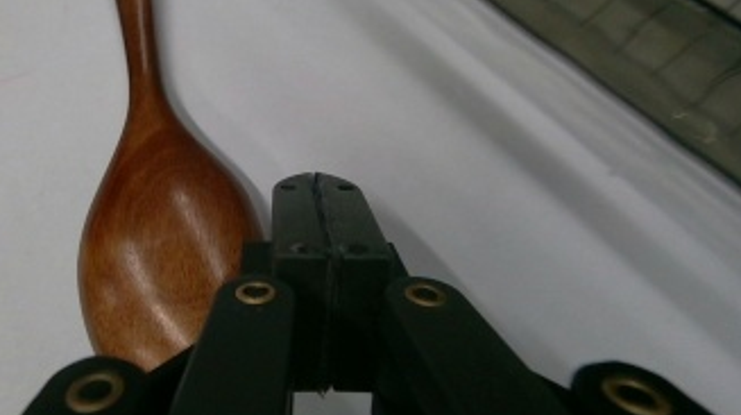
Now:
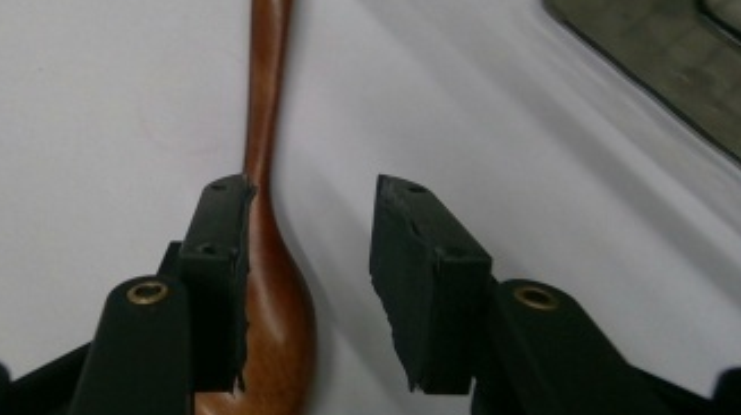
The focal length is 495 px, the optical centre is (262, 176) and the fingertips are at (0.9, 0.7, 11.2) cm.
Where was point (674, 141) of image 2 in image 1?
[508, 47]
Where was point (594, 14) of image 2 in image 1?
out of view
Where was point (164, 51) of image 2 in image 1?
out of view
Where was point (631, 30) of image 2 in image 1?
out of view
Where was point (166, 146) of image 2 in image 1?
out of view
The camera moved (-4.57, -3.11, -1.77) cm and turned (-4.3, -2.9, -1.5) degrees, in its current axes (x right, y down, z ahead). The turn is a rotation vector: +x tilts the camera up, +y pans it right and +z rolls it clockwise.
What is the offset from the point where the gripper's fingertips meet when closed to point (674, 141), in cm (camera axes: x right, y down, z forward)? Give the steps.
Match in image 1: (508, 47)
Lens distortion: small
Without the rotation = (508, 47) rotated by (4.3, 2.9, 1.5) degrees = (550, 9)
Disparity in y = 9 − 141 = -132 px
Pixels from centre = 9 − 176 = -167 px
Depth = (focal length × move down − pixels from centre × move ahead) / disparity = (495 × (-3.11) − (-167) × (-1.77)) / (-132) = (-1539.45 − 295.59) / (-132) = -1835.04 / (-132) = 13.9 cm
Right of the camera = (x − centre x) × depth / focal length = (674 − 262) × 13.9 / 495 = 11.6 cm
Down from the camera = (y − centre y) × depth / focal length = (141 − 176) × 13.9 / 495 = -1.0 cm
Offset = (right, down, depth) − fingertips = (11.6, -1.0, 13.9) − (0.9, 0.7, 11.2) = (10.7, -1.7, 2.7) cm
Would closing now pinch that exact spot? no
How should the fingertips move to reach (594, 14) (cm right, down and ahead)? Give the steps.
Match in image 1: out of view, so can't triangulate
Estimated depth ≈ 14.0 cm
Right of the camera = (x − centre x) × depth / focal length = (594 − 262) × 14.0 / 495 = 9.4 cm
Down from the camera = (y − centre y) × depth / focal length = (14 − 176) × 14.0 / 495 = -4.6 cm
Offset = (right, down, depth) − fingertips = (9.4, -4.6, 14.0) − (0.9, 0.7, 11.2) = (8.5, -5.3, 2.8) cm
Would closing now pinch that exact spot? no
